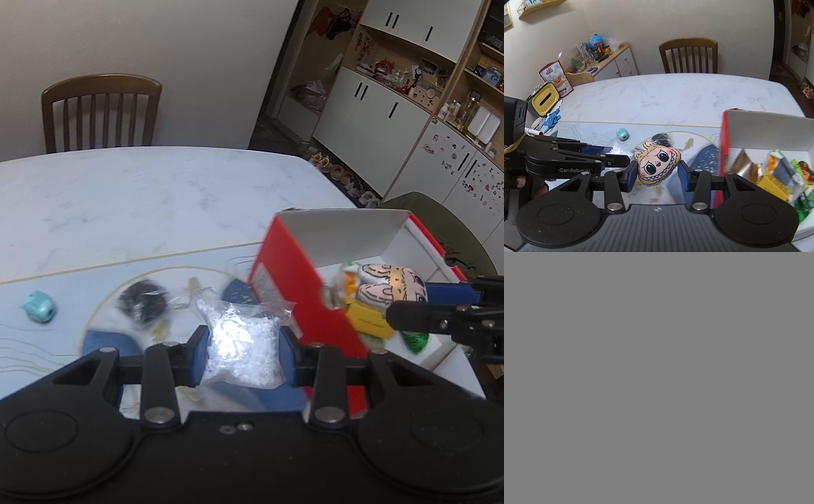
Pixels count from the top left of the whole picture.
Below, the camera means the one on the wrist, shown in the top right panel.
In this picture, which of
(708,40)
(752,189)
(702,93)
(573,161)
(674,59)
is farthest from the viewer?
(674,59)

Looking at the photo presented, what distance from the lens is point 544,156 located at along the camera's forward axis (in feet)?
0.379

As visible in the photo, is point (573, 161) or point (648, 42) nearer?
point (573, 161)

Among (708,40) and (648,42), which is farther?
(648,42)

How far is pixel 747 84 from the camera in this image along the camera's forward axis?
0.450 metres

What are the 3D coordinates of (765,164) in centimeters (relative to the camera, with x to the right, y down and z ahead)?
(23.9, 7.9, 25.1)

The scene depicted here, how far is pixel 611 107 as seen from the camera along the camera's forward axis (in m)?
0.519

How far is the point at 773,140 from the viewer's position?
0.246 metres

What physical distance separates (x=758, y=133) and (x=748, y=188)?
0.788 ft

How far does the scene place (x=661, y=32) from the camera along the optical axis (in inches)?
39.41

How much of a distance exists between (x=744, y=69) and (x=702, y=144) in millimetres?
1119

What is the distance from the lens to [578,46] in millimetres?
906

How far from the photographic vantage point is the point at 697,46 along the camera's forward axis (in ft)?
3.061

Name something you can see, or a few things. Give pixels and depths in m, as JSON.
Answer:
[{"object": "wooden chair", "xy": [689, 42], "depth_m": 0.927}, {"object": "teal case", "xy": [622, 134], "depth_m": 0.383}, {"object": "red box", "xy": [723, 139], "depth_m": 0.217}]

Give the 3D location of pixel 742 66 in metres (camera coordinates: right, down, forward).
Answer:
(0.747, -0.548, 1.029)

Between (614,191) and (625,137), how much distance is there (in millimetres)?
326

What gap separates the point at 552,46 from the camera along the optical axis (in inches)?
28.00

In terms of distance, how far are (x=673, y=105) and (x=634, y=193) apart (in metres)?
0.287
